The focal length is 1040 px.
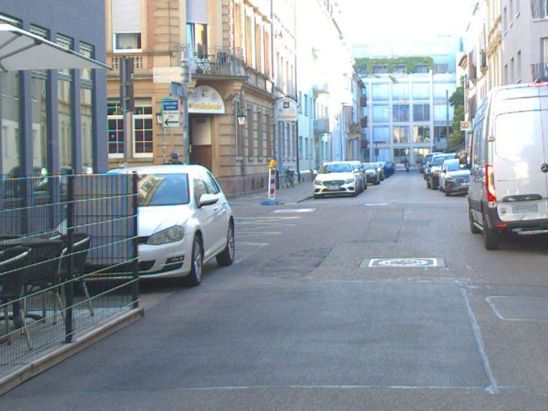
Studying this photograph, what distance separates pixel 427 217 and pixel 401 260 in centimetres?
1018

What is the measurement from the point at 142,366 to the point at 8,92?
42.6 feet

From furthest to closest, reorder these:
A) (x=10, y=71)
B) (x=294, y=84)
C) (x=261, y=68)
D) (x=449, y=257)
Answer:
(x=294, y=84) > (x=261, y=68) > (x=449, y=257) > (x=10, y=71)

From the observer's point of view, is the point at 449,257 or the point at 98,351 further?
the point at 449,257

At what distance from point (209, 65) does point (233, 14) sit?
2.38 m

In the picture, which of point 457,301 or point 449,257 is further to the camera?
point 449,257

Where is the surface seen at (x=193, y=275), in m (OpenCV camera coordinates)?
(-0.97, 0.81, 13.07)

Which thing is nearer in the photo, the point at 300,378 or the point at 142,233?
the point at 300,378

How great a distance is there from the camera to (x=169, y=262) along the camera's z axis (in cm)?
1264

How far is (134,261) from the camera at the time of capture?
10.7 m

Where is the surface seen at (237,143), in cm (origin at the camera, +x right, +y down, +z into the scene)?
(-144, -234, 4194)

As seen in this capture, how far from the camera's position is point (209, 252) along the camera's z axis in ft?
45.2

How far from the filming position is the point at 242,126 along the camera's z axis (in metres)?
43.7

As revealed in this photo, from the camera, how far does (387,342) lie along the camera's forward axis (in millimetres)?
8571

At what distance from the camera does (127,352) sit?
8616 millimetres

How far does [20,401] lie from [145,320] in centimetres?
337

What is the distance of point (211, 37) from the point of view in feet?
134

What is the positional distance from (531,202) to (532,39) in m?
24.3

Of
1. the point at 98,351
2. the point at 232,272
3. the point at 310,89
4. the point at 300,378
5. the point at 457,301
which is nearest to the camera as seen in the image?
the point at 300,378

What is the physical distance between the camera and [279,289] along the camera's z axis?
40.5 ft

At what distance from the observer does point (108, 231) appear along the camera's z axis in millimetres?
10813

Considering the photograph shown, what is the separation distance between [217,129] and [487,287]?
29474 mm

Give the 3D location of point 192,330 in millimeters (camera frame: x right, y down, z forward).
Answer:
(-717, 1064, 9615)
